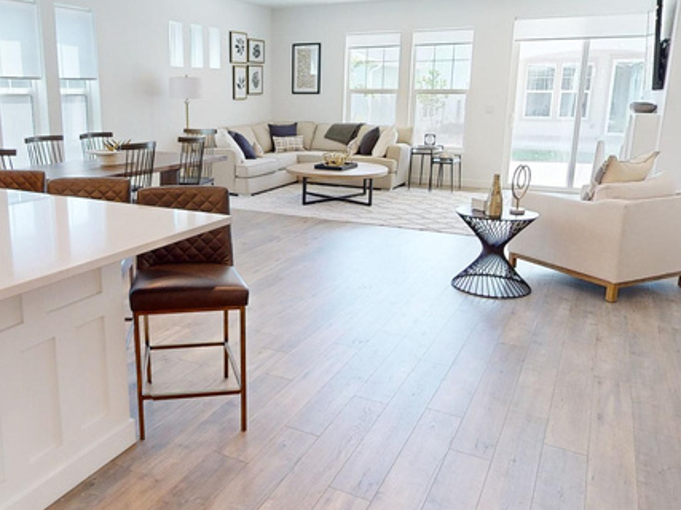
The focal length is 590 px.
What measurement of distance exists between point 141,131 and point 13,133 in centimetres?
184

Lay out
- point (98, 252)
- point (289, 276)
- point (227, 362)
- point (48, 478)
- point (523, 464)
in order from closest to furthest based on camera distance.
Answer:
point (98, 252), point (48, 478), point (523, 464), point (227, 362), point (289, 276)

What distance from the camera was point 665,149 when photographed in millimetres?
4776

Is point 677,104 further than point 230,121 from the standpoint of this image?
No

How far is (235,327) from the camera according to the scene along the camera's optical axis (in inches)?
131

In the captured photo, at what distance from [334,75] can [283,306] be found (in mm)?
6162

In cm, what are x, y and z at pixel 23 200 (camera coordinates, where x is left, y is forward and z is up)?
(135, 229, 23)

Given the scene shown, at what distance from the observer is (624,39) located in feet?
25.7

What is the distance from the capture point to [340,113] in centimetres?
921

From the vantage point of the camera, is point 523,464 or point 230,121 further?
point 230,121

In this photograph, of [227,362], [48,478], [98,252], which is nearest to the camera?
[98,252]

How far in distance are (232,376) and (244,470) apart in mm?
675

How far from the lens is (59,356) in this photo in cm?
179

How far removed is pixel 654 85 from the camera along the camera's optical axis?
584 centimetres

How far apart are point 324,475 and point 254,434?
0.36 m

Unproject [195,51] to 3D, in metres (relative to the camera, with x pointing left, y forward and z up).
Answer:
(2.05, 7.67, 2.81)

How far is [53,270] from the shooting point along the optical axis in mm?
1372

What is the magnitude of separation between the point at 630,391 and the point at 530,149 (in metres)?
6.23

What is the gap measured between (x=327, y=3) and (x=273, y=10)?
101cm

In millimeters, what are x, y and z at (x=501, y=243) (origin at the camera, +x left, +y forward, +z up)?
(-1059, 4292, 103)

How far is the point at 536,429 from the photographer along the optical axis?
259 cm

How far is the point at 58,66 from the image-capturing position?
18.3ft

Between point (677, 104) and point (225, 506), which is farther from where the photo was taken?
point (677, 104)
